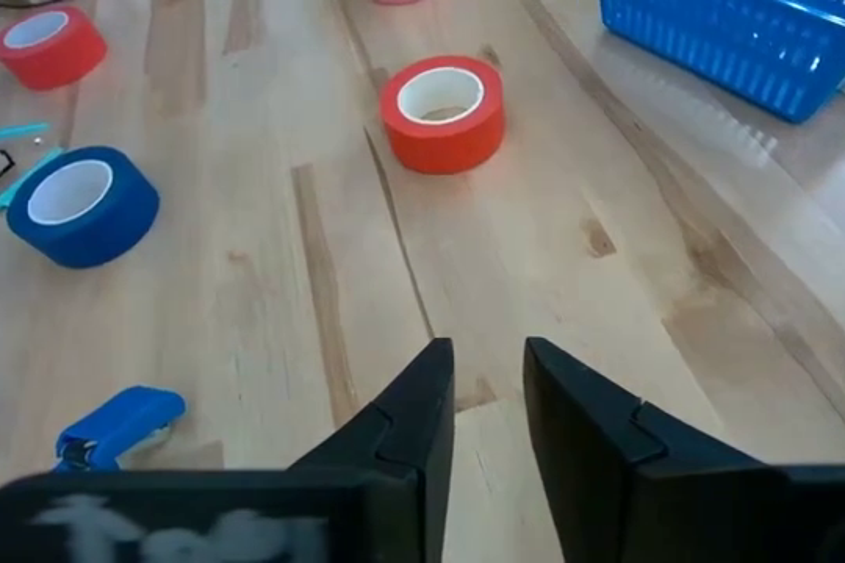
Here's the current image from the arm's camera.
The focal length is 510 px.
**need width of the red tape roll seen at 445,143
Measure in centimeters. Answer in JSON.**
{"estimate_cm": 5.8}

**What's the distance from my viewpoint to the blue plastic basket seen at 783,49, in centimeters? Answer in JSON.**
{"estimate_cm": 21.8}

**What's the depth of the red tape roll seen at 445,143 in this frame, in centimeters? Answer in JSON.**
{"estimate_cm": 23.6}

